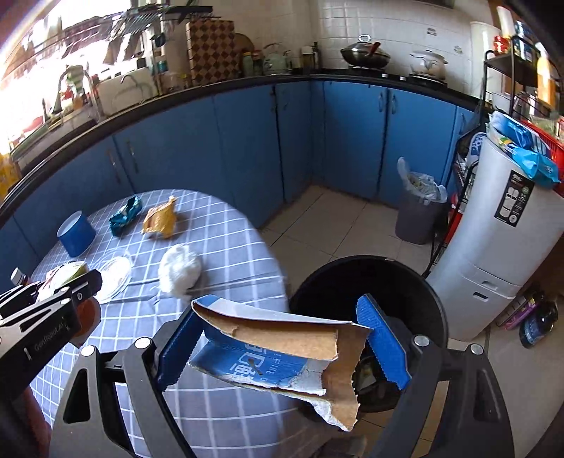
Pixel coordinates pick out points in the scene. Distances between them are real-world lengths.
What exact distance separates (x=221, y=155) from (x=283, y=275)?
709mm

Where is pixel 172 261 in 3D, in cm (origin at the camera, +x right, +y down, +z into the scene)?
(-11.3, 2.3, 20.6)

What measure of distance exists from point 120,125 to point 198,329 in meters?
0.64

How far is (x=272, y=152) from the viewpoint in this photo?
3.342ft

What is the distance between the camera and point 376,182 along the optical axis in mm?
1206

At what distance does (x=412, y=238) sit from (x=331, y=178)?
666 millimetres

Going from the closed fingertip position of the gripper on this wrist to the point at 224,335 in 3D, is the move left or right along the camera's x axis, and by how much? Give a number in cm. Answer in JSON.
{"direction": "left", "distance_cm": 2.7}

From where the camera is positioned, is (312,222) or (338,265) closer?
(338,265)

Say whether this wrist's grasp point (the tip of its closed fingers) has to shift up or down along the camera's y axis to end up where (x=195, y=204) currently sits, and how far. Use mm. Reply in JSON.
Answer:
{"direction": "up", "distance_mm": 93}

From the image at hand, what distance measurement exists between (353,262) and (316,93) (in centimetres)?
117.4

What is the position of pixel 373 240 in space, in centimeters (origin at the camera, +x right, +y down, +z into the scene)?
(49.4, 0.4, 108.9)

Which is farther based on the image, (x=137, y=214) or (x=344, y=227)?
(x=344, y=227)

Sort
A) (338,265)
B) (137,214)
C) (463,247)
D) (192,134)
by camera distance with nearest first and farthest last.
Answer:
(338,265) < (137,214) < (463,247) < (192,134)

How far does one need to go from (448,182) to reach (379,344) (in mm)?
1183

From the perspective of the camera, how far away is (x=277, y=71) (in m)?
1.11

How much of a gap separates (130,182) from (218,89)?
1.479ft

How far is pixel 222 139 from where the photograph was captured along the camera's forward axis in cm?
74.9

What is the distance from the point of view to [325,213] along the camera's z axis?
4.192ft

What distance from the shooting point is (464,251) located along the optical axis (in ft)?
1.55

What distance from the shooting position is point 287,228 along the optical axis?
1204 millimetres

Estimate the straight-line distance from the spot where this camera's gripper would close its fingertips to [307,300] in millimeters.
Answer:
185

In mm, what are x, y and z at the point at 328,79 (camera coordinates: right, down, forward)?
(265, -903, 963)

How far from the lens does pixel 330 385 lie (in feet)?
0.28

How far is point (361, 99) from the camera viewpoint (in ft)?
3.06

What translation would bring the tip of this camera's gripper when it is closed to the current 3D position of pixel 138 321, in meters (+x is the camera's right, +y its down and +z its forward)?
(-0.152, 0.050, 0.052)

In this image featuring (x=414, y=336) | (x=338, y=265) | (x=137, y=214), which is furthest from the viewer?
(x=137, y=214)
